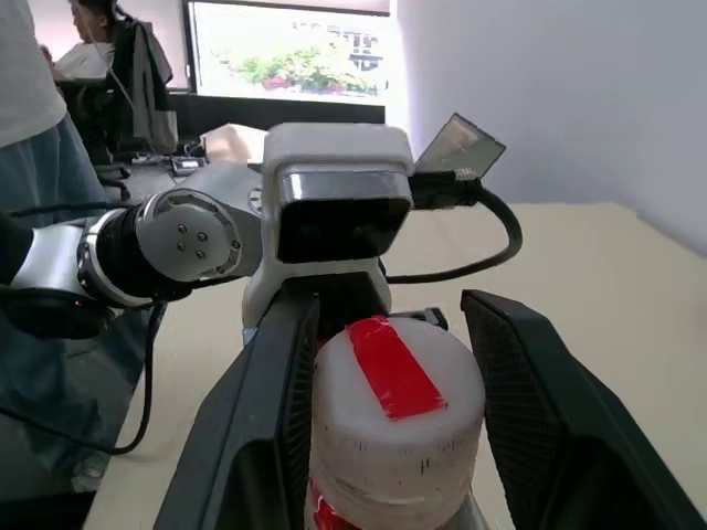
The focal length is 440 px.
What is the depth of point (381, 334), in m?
0.095
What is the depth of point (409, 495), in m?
0.086
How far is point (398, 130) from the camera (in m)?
0.131
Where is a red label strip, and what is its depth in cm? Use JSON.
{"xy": [403, 389], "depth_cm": 7.9}
